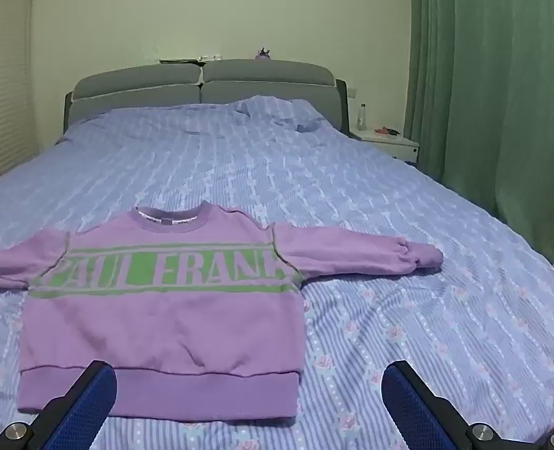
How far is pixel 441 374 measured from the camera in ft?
0.95

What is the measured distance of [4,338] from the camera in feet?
0.91

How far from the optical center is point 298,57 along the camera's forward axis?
6.565ft

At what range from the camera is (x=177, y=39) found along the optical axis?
1.84 m

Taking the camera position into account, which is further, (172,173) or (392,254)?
(172,173)

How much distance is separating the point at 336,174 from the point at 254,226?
0.39 m

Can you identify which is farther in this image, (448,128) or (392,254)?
(448,128)

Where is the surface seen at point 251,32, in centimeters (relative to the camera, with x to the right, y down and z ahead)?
(-14.3, -132.4, 189.7)

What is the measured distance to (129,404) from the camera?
241 mm

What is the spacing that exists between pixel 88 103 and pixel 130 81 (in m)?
0.29

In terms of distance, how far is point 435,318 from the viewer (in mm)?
367

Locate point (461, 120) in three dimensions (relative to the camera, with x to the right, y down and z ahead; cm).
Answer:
(105.0, -62.4, 154.3)

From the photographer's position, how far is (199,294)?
371 millimetres

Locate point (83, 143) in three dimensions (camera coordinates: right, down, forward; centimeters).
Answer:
(-86.6, -40.2, 124.1)

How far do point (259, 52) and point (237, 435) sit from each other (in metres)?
2.21

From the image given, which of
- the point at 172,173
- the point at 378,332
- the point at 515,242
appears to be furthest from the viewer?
the point at 172,173

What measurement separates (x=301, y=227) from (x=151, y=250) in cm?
24.6

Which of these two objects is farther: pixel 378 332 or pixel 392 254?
pixel 392 254

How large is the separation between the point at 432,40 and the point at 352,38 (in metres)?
0.57

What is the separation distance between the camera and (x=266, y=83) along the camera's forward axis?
1.84m

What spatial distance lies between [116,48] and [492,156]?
2.35m

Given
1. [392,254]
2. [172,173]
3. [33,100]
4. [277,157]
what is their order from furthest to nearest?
1. [33,100]
2. [277,157]
3. [172,173]
4. [392,254]

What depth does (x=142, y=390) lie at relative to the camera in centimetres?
25.4
